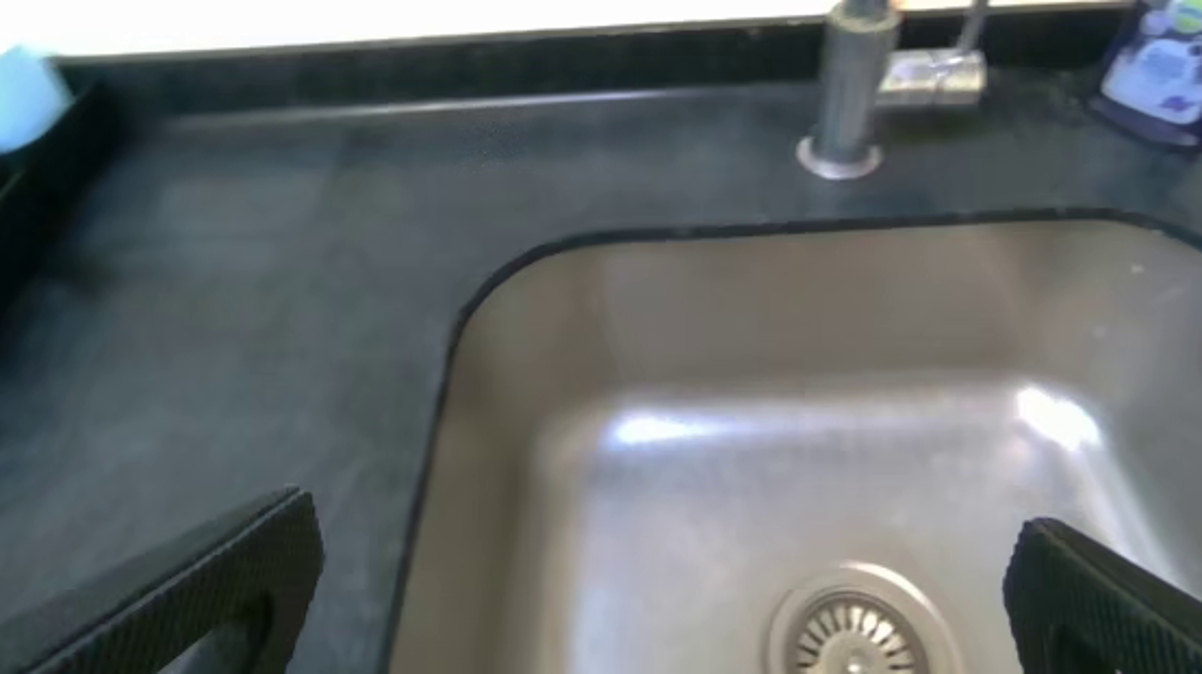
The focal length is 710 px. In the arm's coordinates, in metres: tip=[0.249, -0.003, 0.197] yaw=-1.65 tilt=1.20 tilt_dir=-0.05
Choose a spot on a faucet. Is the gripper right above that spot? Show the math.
Faucet: at (862, 46)
Going straight down, the gripper lands: below the picture
Error right in the picture: about 0.091 m
Error up in the picture: about 0.305 m
Picture right, in the arm's axes = (cos(yaw), sin(yaw)) = (cos(-1.65), sin(-1.65)) = (-0.079, -0.997)
Picture up, in the arm's axes = (-sin(yaw), cos(yaw)) = (0.997, -0.079)
Move = error right * picture right + error up * picture up = 0.091 * (-0.079, -0.997) + 0.305 * (0.997, -0.079) = (0.297, -0.115) m
Goal = tip + move = (0.249, -0.003) + (0.297, -0.115) = (0.546, -0.118) m
Distance to move = sqrt(0.297^2 + (-0.115)^2) = 0.318 m
Lined up (within 0.02 m)? 0.318 >= 0.02, so no
